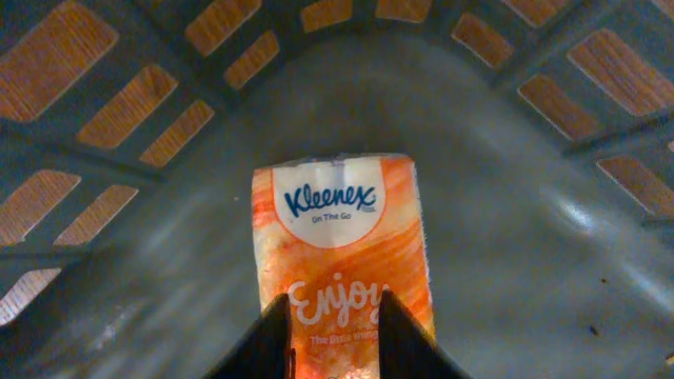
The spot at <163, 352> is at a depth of 0.131 metres.
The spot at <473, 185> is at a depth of 0.133 metres.
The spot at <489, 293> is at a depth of 0.130 metres.
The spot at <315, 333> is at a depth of 0.086 metres.
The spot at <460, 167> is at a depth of 0.133 metres.
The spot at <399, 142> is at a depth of 0.134 metres.
